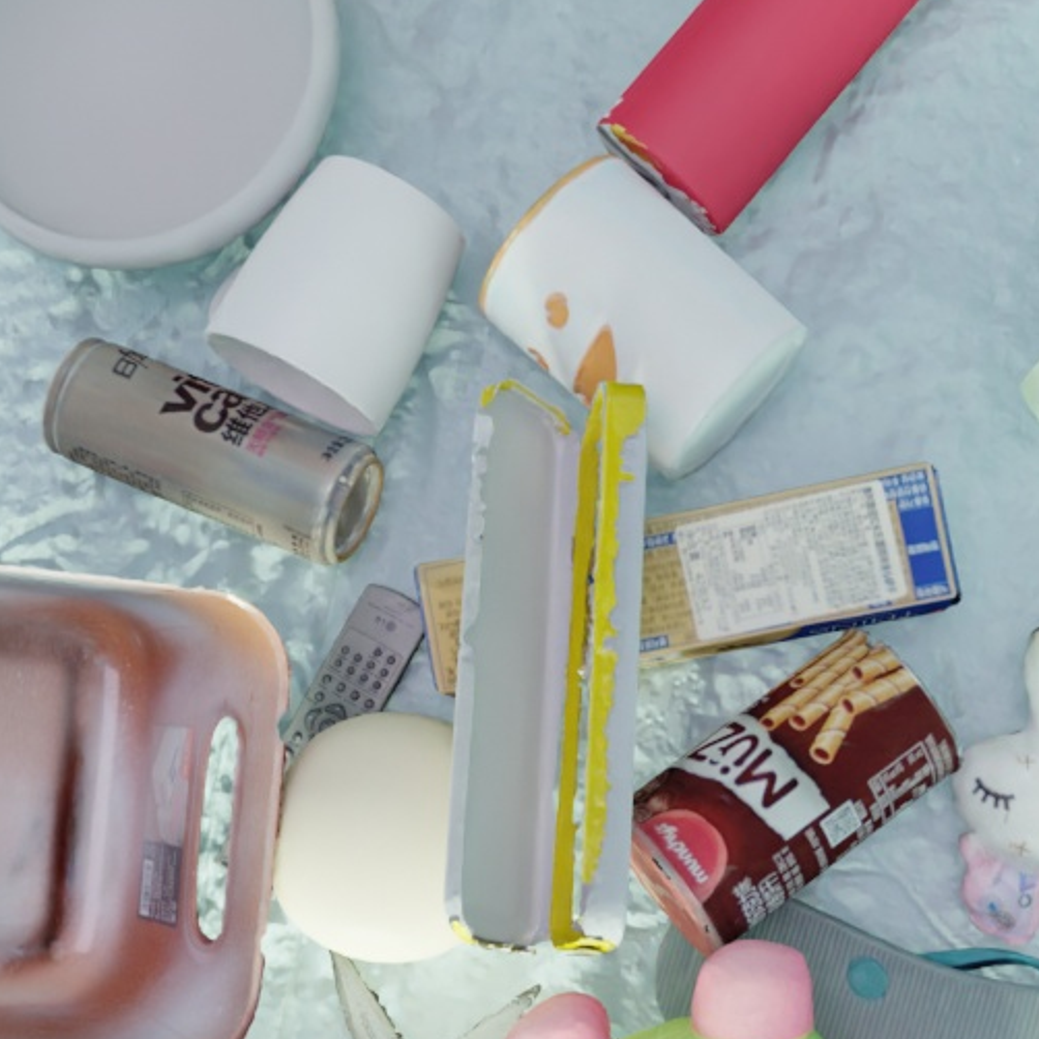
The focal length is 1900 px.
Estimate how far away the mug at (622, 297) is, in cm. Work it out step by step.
Endpoints: (525, 212), (752, 413)
Actual size ≈ 12.0 cm
Size in pixels = √((752 - 525)² + (413 - 212)²) = 303 px
Distance from the camera = focal length × actual size / size in pixels = 1900 × 12.0 / 303 = 75.2 cm
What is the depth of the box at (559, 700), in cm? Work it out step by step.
Endpoints: (556, 405), (530, 948)
Actual size ≈ 19.7 cm
Size in pixels = √((556 - 530)² + (948 - 405)²) = 544 px
Distance from the camera = focal length × actual size / size in pixels = 1900 × 19.7 / 544 = 68.8 cm
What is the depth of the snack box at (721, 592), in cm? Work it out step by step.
Endpoints: (428, 637), (949, 534)
Actual size ≈ 21.0 cm
Size in pixels = √((949 - 428)² + (637 - 534)²) = 531 px
Distance from the camera = focal length × actual size / size in pixels = 1900 × 21.0 / 531 = 75.1 cm
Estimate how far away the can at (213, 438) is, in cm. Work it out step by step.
Endpoints: (49, 382), (375, 514)
Actual size ≈ 14.6 cm
Size in pixels = √((375 - 49)² + (514 - 382)²) = 352 px
Distance from the camera = focal length × actual size / size in pixels = 1900 × 14.6 / 352 = 78.8 cm
